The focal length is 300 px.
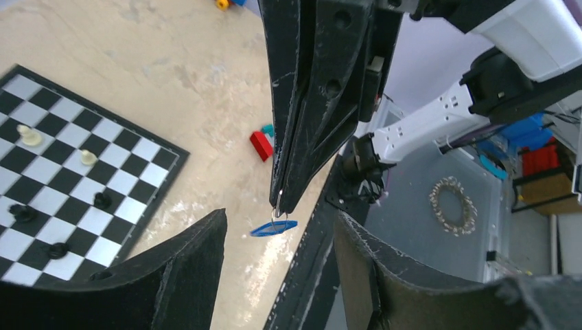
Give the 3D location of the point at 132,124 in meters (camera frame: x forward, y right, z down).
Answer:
(0.534, -0.298, -0.078)

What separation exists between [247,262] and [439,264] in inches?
19.11

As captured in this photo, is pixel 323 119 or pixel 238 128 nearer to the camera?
pixel 323 119

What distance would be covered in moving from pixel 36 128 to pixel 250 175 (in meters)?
0.364

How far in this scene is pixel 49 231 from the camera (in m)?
0.435

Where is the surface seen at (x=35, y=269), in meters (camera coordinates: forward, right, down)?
(0.414, -0.369, 0.145)

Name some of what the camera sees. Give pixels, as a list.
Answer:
- keyring (278, 214)

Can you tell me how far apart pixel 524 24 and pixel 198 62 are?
1.934 ft

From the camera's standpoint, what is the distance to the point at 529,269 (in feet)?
6.953

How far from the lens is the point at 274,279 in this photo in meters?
0.564

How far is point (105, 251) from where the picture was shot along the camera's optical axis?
0.454 m

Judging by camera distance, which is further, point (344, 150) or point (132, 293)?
point (344, 150)

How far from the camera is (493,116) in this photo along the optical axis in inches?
15.92

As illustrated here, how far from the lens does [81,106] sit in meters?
0.512

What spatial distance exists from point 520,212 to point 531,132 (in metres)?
1.713

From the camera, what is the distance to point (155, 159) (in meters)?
0.531

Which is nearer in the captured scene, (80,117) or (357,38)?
(357,38)

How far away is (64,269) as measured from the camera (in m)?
0.427
